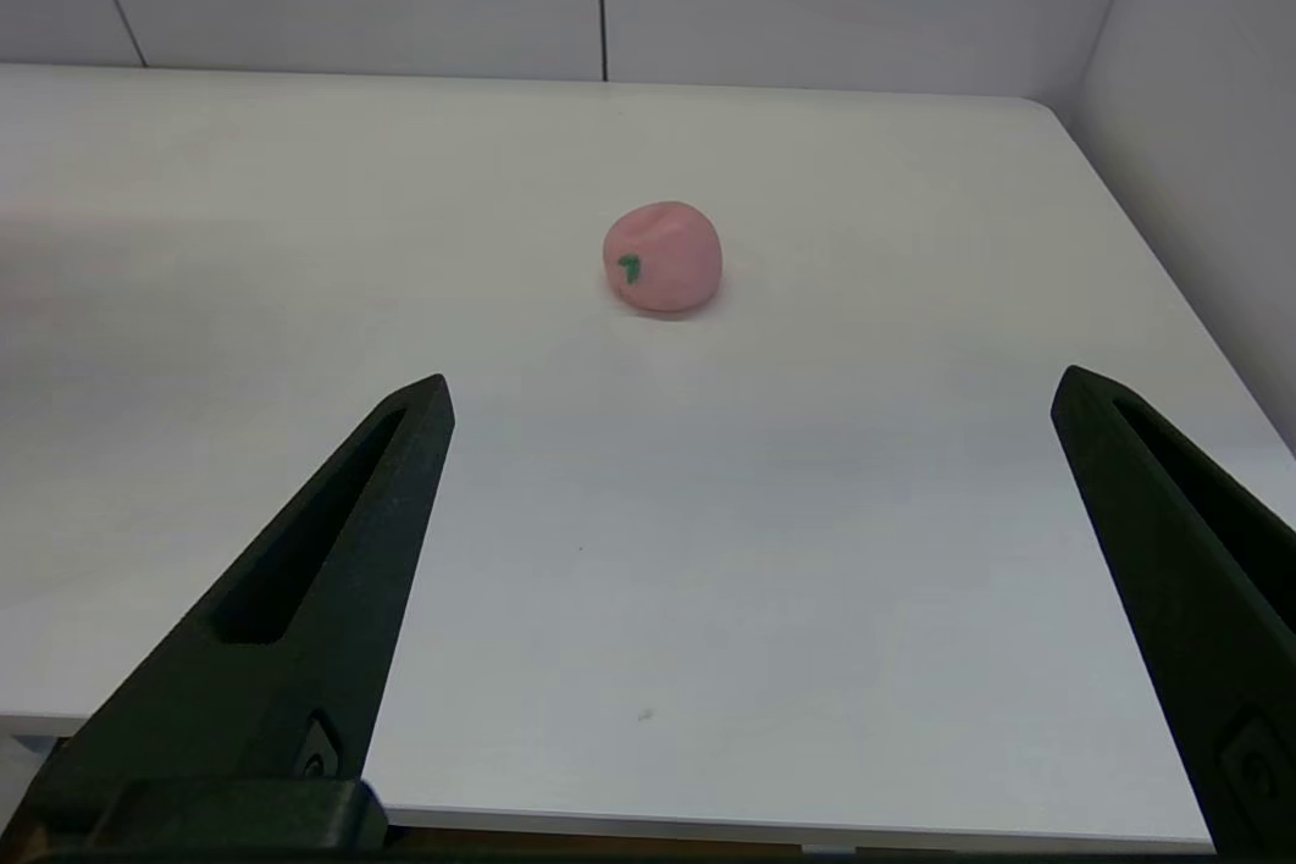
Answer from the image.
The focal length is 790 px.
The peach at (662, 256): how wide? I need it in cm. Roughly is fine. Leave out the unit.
6
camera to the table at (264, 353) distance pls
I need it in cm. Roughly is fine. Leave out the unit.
40
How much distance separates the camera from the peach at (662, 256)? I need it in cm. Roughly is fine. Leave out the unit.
41
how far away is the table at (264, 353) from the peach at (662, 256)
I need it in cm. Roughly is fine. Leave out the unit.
21
